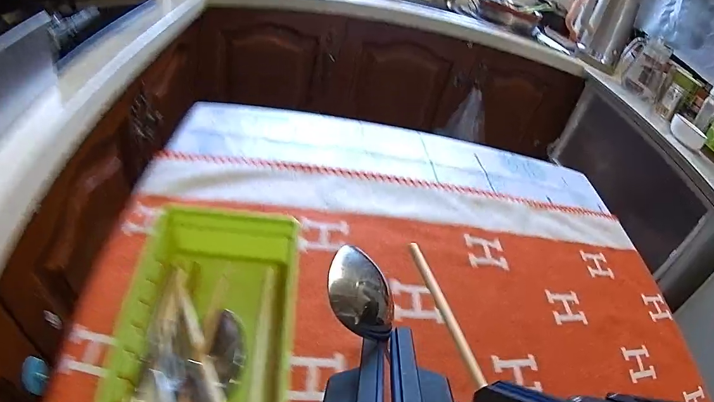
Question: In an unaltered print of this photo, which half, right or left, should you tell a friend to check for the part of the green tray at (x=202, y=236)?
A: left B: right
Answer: A

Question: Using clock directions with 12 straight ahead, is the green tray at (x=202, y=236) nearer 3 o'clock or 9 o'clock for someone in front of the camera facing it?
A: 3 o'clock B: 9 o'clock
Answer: A

